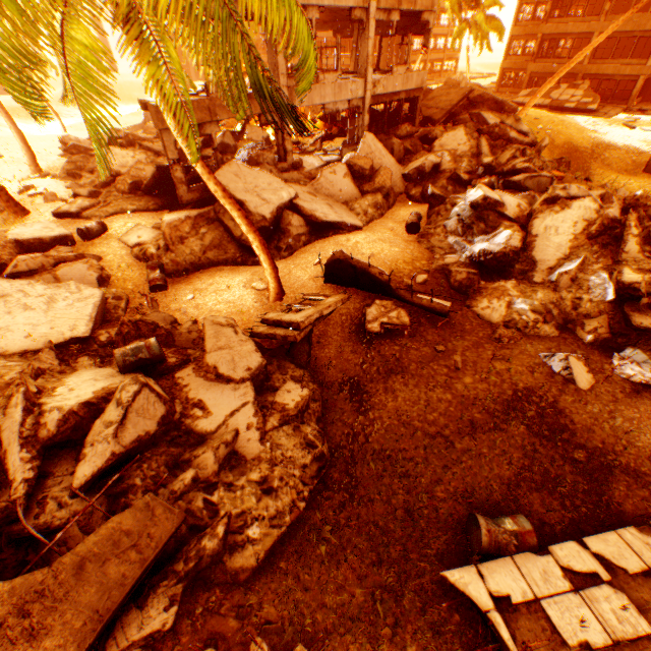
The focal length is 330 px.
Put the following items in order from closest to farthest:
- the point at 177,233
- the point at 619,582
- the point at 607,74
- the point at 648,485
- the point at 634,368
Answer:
the point at 619,582, the point at 648,485, the point at 634,368, the point at 177,233, the point at 607,74

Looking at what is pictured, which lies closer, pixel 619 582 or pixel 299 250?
pixel 619 582

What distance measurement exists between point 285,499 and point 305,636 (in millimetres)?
1784

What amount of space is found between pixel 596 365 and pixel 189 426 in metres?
8.79

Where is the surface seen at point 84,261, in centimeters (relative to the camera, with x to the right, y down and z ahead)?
(-749, -198, 1014)

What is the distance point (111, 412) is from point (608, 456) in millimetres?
8325

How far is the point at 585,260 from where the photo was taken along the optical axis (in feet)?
28.9

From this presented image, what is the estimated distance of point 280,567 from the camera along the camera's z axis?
4.97 m

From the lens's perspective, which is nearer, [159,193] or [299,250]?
[299,250]

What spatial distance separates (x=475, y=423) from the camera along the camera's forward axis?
6605 millimetres

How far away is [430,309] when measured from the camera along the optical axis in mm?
8766

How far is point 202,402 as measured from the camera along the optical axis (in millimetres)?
6355

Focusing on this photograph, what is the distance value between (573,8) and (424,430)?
68904 mm

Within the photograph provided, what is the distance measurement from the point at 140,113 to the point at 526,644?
73.1 m

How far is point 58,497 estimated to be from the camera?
15.1ft

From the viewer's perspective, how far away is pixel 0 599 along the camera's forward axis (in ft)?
11.2

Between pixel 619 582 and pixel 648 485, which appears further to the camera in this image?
pixel 648 485

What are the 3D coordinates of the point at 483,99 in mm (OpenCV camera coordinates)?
(10296, -14732, 21188)

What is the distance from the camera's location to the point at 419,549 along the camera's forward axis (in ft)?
17.3

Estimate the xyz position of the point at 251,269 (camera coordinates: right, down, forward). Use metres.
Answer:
(-2.44, -1.87, 10.78)

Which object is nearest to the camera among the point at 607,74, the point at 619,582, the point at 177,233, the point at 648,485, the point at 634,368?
the point at 619,582

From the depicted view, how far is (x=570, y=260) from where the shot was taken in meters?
9.12

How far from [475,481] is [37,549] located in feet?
22.2
